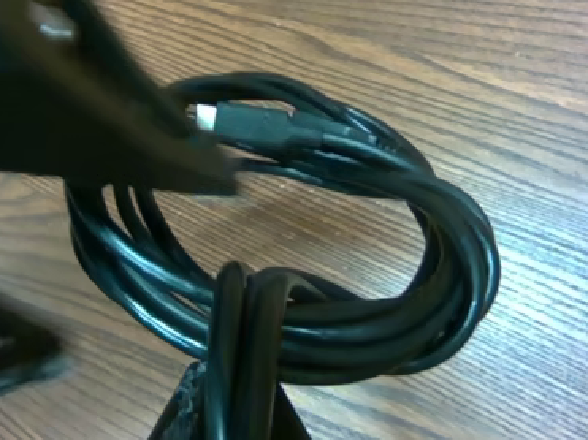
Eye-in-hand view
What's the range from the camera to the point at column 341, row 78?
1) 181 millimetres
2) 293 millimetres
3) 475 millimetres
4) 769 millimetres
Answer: 2)
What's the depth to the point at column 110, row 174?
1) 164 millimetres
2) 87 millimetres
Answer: 2)
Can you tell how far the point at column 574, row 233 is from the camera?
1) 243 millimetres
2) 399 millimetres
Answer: 1)
